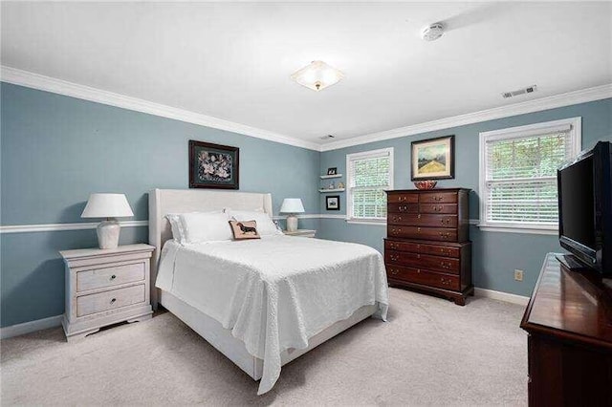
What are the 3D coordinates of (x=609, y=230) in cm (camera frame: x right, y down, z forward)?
(135, 12, 120)

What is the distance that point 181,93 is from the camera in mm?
3051

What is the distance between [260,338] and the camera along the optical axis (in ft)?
5.76

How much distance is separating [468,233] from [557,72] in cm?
207

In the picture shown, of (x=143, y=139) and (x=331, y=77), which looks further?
(x=143, y=139)

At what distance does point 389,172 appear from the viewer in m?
4.61

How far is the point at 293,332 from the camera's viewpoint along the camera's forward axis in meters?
1.91

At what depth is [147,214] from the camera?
11.1 feet

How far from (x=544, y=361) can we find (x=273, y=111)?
3.52 m

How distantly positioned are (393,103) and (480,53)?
1.19 metres

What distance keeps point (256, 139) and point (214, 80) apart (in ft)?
5.96

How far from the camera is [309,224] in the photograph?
5.48 m

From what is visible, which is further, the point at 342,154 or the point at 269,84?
the point at 342,154

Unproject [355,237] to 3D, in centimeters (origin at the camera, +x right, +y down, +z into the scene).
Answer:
(92, 64, 506)

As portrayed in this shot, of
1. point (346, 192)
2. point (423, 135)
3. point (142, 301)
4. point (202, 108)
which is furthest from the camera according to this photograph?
point (346, 192)

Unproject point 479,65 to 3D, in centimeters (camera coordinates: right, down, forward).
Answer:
(155, -124, 241)

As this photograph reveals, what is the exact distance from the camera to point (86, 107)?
293cm

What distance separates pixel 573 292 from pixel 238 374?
203 cm

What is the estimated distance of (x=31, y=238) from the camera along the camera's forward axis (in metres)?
2.64

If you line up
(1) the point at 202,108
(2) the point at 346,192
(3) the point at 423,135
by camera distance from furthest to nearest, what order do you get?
(2) the point at 346,192 → (3) the point at 423,135 → (1) the point at 202,108

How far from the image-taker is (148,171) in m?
3.39

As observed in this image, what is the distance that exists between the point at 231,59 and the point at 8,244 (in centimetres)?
271

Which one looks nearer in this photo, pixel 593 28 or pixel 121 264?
pixel 593 28
